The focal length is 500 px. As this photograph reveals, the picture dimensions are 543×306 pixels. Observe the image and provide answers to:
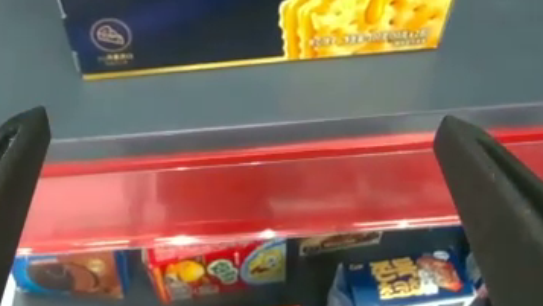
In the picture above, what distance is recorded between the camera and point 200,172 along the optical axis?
0.637 feet

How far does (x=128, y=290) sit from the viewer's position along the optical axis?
559mm

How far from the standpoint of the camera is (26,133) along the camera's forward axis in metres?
0.11

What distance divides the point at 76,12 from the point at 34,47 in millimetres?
46

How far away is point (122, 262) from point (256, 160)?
1.304ft

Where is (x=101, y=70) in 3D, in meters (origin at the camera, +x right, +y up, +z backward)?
(-0.077, 0.037, -0.217)

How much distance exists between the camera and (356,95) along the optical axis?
0.22m

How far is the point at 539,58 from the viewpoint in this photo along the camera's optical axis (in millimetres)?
243

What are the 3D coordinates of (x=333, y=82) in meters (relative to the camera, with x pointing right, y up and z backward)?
(0.026, 0.030, -0.223)

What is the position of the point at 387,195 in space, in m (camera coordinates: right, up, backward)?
(0.046, -0.017, -0.211)

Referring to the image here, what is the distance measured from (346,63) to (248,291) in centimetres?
39.8

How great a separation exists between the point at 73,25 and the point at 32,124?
0.339 ft

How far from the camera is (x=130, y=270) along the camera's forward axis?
0.56m

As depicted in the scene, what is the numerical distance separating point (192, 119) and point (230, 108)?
1.7cm

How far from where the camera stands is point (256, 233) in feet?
0.69

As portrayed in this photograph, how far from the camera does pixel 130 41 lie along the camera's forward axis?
0.21 m

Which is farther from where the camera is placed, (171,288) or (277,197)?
(171,288)

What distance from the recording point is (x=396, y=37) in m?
0.23

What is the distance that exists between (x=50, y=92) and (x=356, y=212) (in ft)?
0.46
